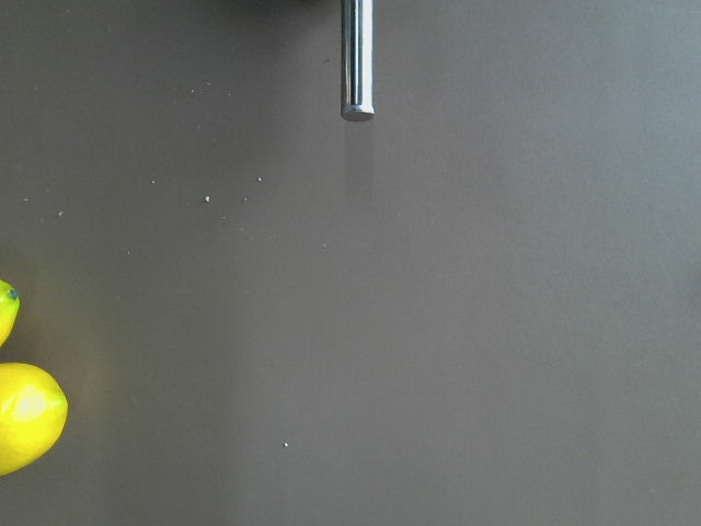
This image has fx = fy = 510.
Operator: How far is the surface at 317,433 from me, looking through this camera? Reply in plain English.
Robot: Its depth is about 35.0 cm.
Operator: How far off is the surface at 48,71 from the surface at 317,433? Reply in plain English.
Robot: roughly 30.0 cm
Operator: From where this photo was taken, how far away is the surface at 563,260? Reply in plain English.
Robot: It's 34.6 cm away.
